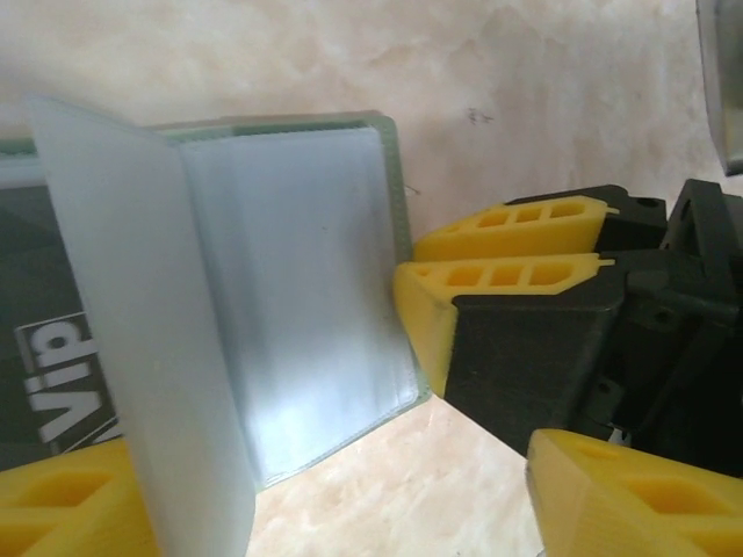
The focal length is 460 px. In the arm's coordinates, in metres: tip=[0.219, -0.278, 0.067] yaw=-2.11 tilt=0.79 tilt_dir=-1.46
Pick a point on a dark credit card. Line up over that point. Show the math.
Dark credit card: pixel (45, 359)
Where the gripper would land: (268, 401)
Error right in the image ≈ -0.052 m
Error up in the image ≈ 0.018 m
Image right, in the arm's axes = (cos(yaw), sin(yaw)) = (cos(-2.11), sin(-2.11)) = (-0.513, -0.858)
Image up, in the arm's axes = (-sin(yaw), cos(yaw)) = (0.858, -0.513)
Move = error right * image right + error up * image up = -0.052 * (-0.513, -0.858) + 0.018 * (0.858, -0.513) = (0.042, 0.035) m
Target = tip + move = (0.219, -0.278) + (0.042, 0.035) = (0.261, -0.243) m
Length of the move = sqrt(0.042^2 + 0.035^2) = 0.055 m
Lined up to begin with (within 0.02 m)? 0.055 >= 0.02, so no
